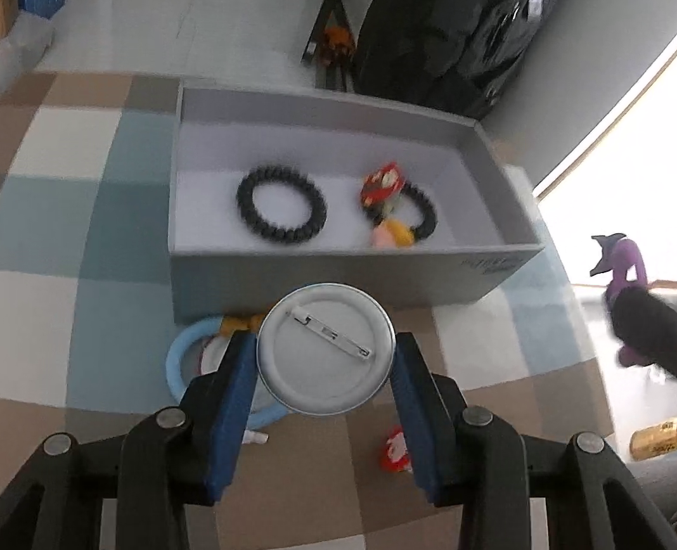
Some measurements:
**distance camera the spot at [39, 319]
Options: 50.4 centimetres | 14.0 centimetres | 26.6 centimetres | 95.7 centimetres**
14.0 centimetres

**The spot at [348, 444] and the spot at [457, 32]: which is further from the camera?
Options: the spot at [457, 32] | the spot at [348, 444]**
the spot at [457, 32]

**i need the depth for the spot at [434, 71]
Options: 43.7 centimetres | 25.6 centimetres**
43.7 centimetres

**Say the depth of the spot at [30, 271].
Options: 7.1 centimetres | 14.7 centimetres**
14.7 centimetres

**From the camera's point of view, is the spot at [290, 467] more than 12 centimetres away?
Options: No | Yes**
Yes

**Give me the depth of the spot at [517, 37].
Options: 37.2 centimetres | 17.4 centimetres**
37.2 centimetres

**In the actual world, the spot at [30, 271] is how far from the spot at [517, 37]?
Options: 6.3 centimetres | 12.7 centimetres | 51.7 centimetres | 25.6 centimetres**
51.7 centimetres

